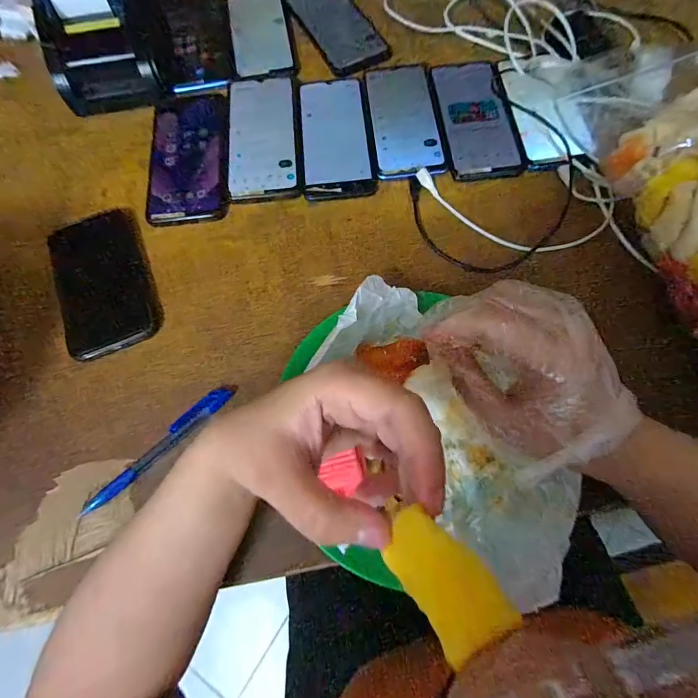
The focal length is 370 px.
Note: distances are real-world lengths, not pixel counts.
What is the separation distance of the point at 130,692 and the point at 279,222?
1.195ft

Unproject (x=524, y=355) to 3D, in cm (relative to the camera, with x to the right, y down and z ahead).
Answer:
(8.4, 0.3, 17.7)

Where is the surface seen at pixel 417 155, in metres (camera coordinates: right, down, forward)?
(0.072, -0.201, 0.384)

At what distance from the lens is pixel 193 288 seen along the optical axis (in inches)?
13.81

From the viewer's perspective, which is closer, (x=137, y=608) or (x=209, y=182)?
(x=137, y=608)

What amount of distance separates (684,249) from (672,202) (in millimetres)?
38

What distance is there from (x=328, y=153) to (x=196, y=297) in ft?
0.674

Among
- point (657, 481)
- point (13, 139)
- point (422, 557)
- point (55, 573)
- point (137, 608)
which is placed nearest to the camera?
point (422, 557)

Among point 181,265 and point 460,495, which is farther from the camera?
point 181,265

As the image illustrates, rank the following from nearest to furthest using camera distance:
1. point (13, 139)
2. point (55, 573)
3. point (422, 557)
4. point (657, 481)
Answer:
point (422, 557), point (55, 573), point (657, 481), point (13, 139)

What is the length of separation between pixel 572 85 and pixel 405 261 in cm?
27.6

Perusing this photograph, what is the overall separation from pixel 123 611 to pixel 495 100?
54.3cm

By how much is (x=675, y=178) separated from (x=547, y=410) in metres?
0.248

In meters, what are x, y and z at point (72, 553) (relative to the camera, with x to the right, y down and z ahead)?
(-0.210, 0.155, 0.281)

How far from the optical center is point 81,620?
20.7cm

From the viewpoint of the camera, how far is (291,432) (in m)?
0.159

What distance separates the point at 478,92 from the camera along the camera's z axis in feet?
1.353

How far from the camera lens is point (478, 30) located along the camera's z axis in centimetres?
45.9

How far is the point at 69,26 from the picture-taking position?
394 mm

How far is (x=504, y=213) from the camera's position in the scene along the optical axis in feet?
1.222

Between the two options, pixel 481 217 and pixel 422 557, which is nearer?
pixel 422 557

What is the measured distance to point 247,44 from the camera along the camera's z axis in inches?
17.88

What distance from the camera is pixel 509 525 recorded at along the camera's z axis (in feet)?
0.819
